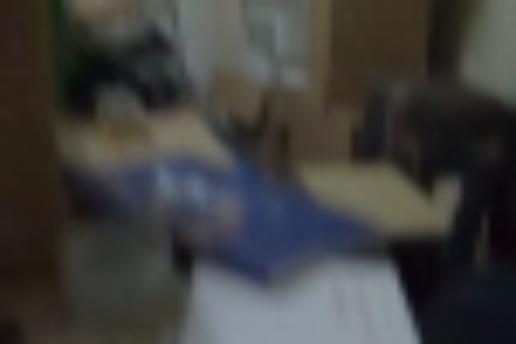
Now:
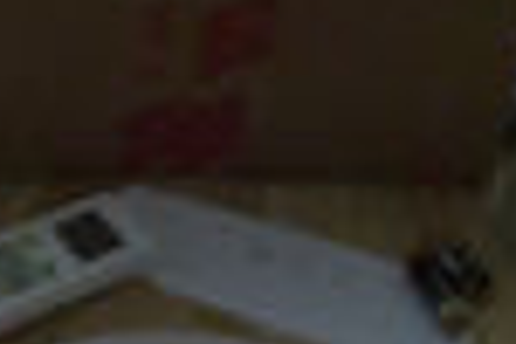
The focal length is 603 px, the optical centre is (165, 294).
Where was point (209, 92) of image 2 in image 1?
out of view
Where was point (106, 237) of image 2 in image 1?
out of view
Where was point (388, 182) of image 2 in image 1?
out of view
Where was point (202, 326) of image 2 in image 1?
out of view
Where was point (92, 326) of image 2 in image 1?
out of view
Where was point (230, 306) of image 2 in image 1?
out of view
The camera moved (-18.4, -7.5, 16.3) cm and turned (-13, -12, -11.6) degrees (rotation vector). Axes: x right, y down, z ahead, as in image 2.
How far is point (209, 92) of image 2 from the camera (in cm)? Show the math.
Same point in image 1: out of view, so can't triangulate
Depth by eye ≈ 33.2 cm
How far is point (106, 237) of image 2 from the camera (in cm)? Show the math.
Same point in image 1: out of view, so can't triangulate
Depth by eye ≈ 31.1 cm
